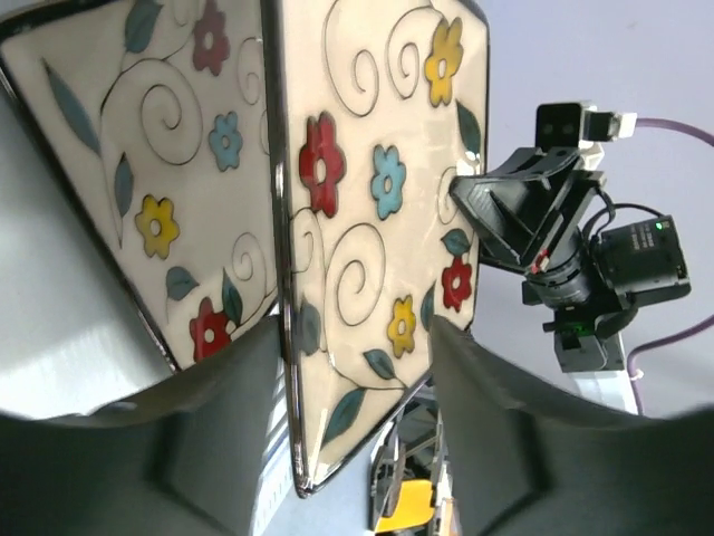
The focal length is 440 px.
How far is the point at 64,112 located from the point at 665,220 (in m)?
0.40

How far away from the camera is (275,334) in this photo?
0.14 m

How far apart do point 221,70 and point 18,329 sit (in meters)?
0.18

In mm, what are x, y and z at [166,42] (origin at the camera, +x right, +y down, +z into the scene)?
(-96, -115, 215)

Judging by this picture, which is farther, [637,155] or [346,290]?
[637,155]

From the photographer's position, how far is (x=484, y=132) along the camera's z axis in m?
0.30

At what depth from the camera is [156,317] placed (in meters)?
0.22

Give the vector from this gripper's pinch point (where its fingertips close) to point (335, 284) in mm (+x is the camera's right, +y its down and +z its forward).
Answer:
(-9, -13, 32)

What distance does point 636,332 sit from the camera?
75.6 centimetres

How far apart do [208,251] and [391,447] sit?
74.5cm

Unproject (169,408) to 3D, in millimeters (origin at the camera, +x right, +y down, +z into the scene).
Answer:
(-32, 22, 73)

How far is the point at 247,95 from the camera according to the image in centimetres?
29.1

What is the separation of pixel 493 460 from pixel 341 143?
12.8 centimetres

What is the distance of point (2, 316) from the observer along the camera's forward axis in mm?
168

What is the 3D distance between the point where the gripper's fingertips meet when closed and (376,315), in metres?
0.07

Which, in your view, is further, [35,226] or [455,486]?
[35,226]

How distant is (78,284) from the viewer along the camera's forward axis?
19.7 cm

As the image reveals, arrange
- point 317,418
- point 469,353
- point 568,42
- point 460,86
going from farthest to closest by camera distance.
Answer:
point 568,42 → point 460,86 → point 317,418 → point 469,353

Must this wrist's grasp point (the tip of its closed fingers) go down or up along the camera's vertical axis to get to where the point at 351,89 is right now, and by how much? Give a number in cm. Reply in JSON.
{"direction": "up", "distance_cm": 8.9}

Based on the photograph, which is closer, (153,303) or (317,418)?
(317,418)

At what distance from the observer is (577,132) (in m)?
0.35

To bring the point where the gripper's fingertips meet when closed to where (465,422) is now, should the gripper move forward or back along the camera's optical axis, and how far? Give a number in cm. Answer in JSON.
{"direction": "back", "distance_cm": 5.1}

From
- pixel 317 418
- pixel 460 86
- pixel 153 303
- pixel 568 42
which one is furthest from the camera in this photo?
pixel 568 42

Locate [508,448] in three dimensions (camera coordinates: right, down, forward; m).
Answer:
(0.024, 0.028, 0.071)

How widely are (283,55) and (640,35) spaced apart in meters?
0.71

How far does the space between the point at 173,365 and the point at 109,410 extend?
7.00 inches

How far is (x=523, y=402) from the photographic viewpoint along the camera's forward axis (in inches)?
2.99
